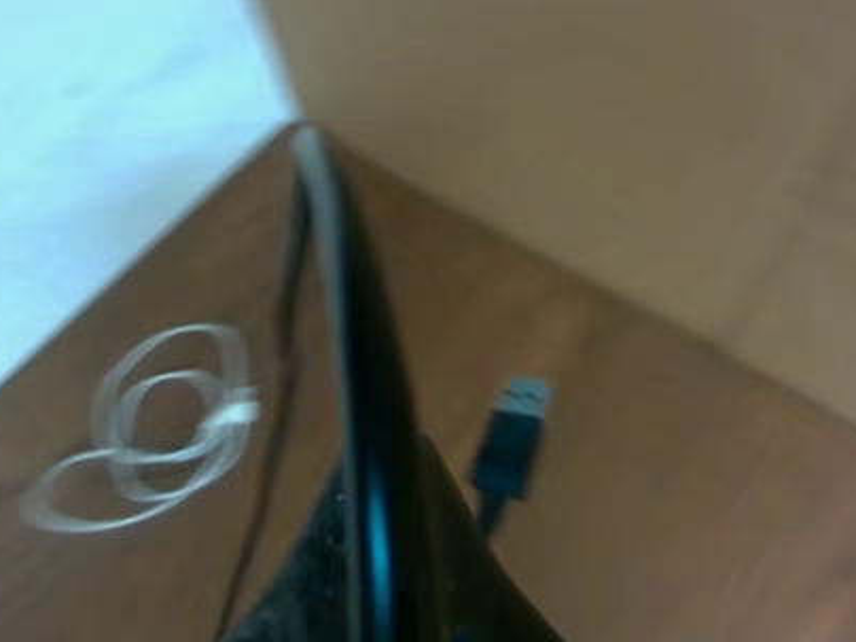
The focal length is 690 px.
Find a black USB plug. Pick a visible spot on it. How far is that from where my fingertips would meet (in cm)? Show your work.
Where the fingertips would meet: at (367, 510), depth: about 9.5 cm
Black USB plug: at (505, 460), depth: about 44.8 cm
Ahead = object depth - fingertip depth = 44.8 - 9.5 = 35.3 cm
Right of the fingertips: about 8.9 cm
Down from the fingertips: about 9.8 cm
Straight-line distance = sqrt(ahead^2 + right^2 + down^2) = sqrt(35.3^2 + 8.9^2 + 9.8^2) = 37.7 cm
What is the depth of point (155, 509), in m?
0.465
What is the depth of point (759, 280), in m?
0.399
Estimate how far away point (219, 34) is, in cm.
55.5
